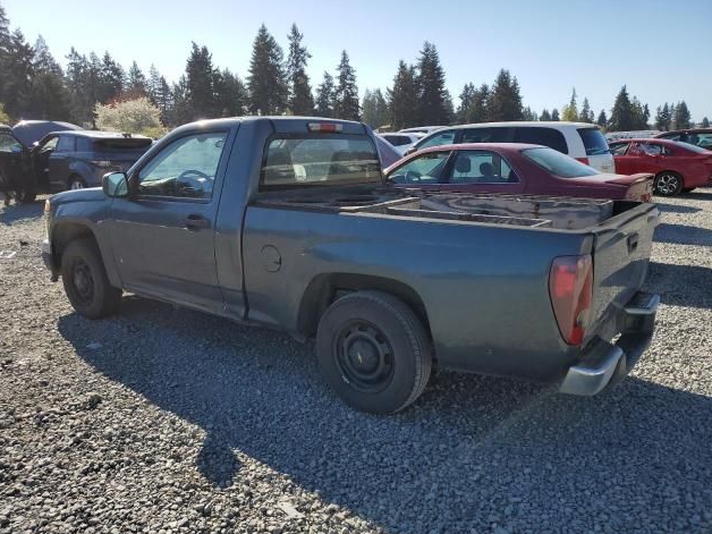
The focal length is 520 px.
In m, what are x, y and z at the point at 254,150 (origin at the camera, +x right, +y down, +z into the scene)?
(-0.72, -0.83, 3.68)

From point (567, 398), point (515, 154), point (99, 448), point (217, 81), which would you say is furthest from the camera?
point (217, 81)

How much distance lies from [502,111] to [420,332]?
71.4 metres

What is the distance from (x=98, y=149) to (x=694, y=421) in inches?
481

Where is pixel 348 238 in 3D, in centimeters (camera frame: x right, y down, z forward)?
(-4, -17, 310)

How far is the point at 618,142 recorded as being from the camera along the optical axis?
1508 centimetres

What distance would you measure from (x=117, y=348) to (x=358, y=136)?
2782 millimetres

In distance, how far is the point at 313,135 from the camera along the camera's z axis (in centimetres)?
414

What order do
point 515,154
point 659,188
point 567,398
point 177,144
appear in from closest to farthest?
point 567,398
point 177,144
point 515,154
point 659,188

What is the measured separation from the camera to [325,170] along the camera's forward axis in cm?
430

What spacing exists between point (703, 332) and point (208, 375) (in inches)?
168

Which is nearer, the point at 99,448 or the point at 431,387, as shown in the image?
the point at 99,448

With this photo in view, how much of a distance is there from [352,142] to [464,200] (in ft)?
3.64

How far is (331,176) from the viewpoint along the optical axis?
437cm

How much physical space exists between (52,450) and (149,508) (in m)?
0.88

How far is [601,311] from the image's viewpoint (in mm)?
2852

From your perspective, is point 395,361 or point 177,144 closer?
point 395,361

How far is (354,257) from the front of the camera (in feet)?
10.1

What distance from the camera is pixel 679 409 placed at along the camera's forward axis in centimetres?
331

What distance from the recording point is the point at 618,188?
6.40m

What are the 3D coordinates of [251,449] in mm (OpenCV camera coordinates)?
(-603, 1051, 2983)

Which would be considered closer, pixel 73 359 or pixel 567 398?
pixel 567 398

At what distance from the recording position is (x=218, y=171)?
12.4 feet
